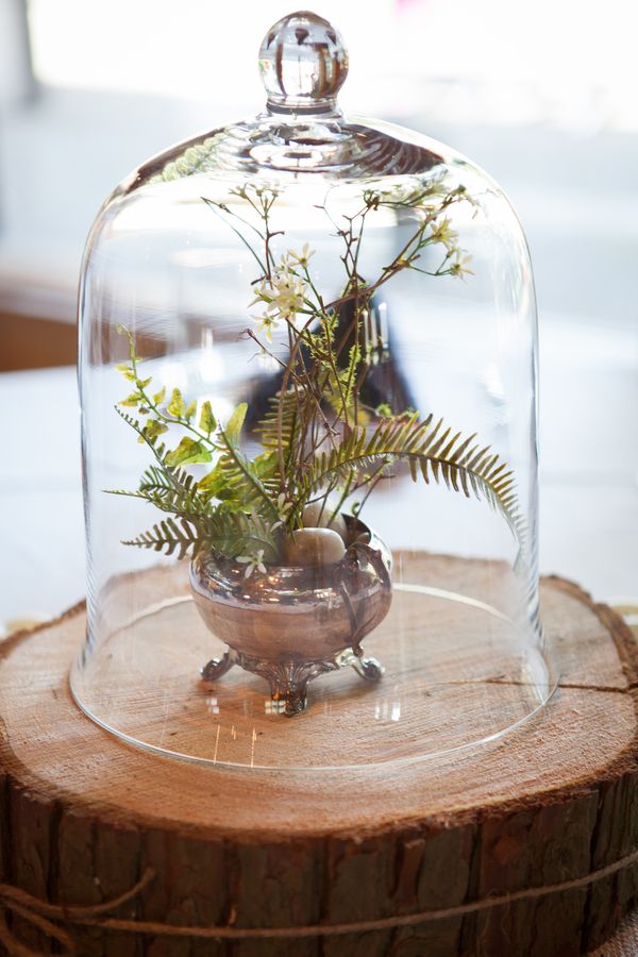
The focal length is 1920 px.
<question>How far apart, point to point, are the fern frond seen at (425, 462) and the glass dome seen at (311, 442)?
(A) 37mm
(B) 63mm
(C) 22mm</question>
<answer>B</answer>
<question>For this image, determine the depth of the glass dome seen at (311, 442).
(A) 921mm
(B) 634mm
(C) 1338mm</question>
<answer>A</answer>
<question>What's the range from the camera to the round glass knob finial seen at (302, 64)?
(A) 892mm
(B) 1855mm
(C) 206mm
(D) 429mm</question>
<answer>A</answer>
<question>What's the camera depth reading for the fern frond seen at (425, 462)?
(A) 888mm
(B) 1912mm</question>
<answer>A</answer>
